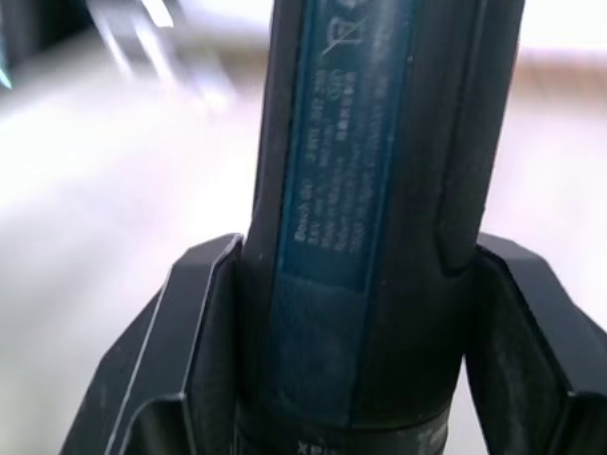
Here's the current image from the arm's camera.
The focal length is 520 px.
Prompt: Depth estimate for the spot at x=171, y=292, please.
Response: 2.8 in.

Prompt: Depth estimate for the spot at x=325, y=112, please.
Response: 2.6 in.

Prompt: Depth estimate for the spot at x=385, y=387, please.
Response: 2.9 in.

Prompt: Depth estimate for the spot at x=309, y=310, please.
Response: 2.8 in.

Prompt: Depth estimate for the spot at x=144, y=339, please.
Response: 2.5 in.

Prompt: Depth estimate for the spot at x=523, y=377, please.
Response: 2.6 in.

